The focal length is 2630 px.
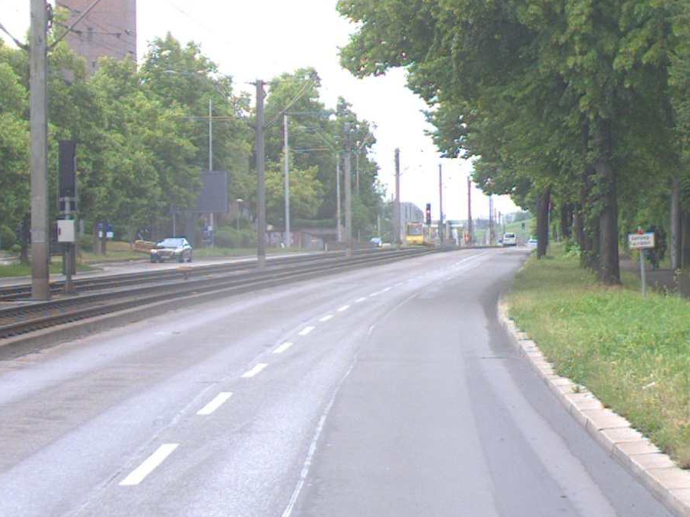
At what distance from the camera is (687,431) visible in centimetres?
1835

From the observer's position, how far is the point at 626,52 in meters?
54.6

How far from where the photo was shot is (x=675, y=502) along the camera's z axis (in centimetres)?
1487

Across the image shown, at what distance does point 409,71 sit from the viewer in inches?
2545

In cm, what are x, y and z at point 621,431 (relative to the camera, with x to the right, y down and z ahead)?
(211, 131, 2002)

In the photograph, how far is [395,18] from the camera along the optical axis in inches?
2368

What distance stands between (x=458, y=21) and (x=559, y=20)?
519cm

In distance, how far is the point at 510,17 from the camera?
55.9 m

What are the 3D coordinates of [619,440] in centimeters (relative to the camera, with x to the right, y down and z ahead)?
(201, 132, 1917)

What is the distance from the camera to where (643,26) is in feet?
178

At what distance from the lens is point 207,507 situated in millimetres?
15412

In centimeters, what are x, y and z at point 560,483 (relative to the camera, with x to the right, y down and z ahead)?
(139, 144, 1687)

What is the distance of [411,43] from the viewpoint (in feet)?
196
